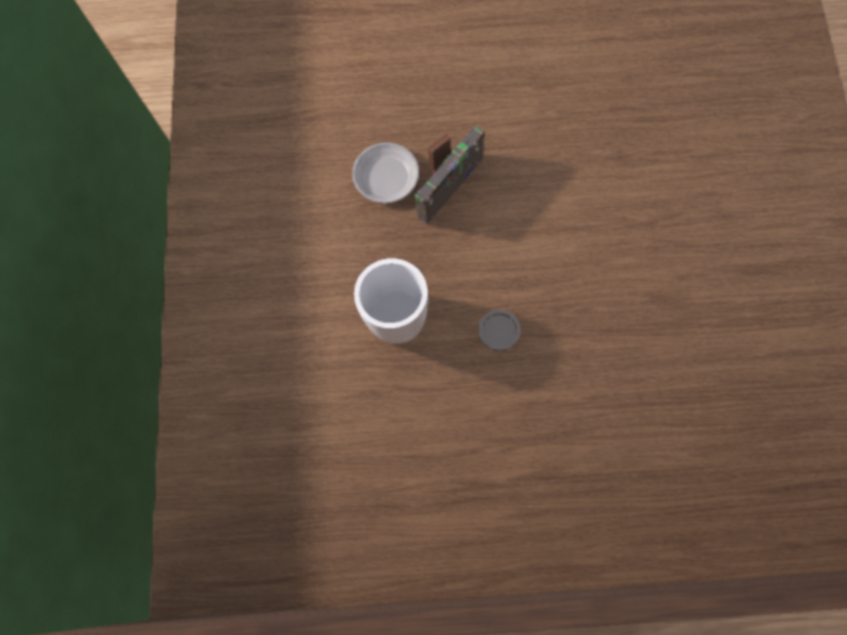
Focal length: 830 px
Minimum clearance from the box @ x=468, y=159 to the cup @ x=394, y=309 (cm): 9
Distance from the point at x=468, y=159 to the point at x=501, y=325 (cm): 22
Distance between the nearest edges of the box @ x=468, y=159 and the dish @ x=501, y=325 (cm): 15
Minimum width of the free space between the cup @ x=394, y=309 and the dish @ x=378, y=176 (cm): 12
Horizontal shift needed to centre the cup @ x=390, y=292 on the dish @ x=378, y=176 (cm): 20
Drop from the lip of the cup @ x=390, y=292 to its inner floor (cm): 9
